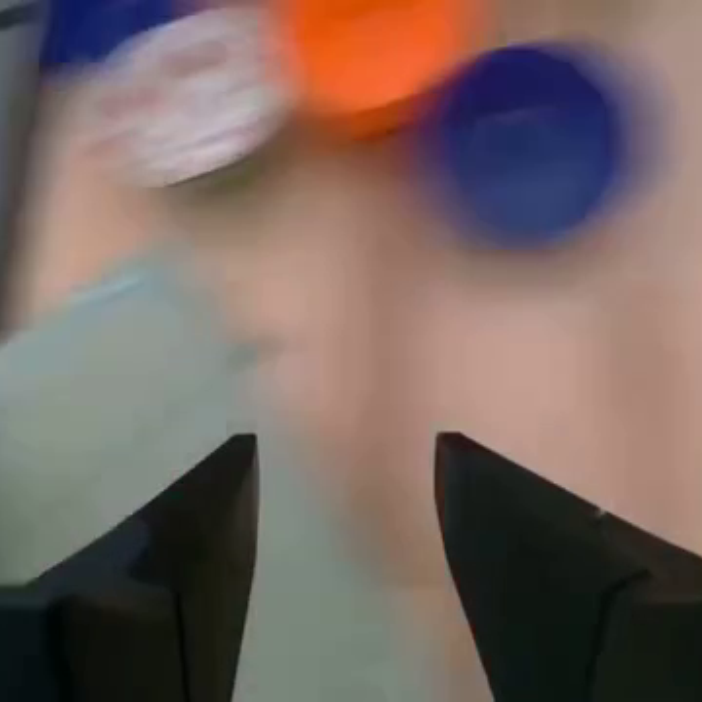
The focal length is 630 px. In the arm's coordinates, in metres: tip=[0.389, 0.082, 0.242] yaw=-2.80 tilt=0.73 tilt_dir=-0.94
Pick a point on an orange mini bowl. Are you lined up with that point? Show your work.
Orange mini bowl: pixel (373, 49)
Spot straight below the gripper: (434, 545)
Gap right in the picture ≈ -0.012 m
Gap up in the picture ≈ 0.296 m
Picture right, in the arm's axes = (cos(yaw), sin(yaw)) = (cos(-2.80), sin(-2.80)) = (-0.942, -0.335)
Picture up, in the arm's axes = (-sin(yaw), cos(yaw)) = (0.335, -0.942)
Move = gap right × picture right + gap up × picture up = -0.012 × (-0.942, -0.335) + 0.296 × (0.335, -0.942) = (0.110, -0.275) m
Goal = tip + move = (0.389, 0.082) + (0.110, -0.275) = (0.499, -0.193) m
Length of the move = √(0.110² + (-0.275)²) = 0.296 m
Lined up (within 0.02 m)? 0.296 ≥ 0.02, so no
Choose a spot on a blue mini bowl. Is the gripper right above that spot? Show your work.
Blue mini bowl: pixel (525, 135)
Spot straight below the gripper: (434, 545)
Gap right in the picture ≈ 0.073 m
Gap up in the picture ≈ 0.231 m
Picture right, in the arm's axes = (cos(yaw), sin(yaw)) = (cos(-2.80), sin(-2.80)) = (-0.942, -0.335)
Picture up, in the arm's axes = (-sin(yaw), cos(yaw)) = (0.335, -0.942)
Move = gap right × picture right + gap up × picture up = 0.073 × (-0.942, -0.335) + 0.231 × (0.335, -0.942) = (0.009, -0.242) m
Goal = tip + move = (0.389, 0.082) + (0.009, -0.242) = (0.398, -0.160) m
Length of the move = √(0.009² + (-0.242)²) = 0.242 m
Lined up (within 0.02 m)? 0.242 ≥ 0.02, so no
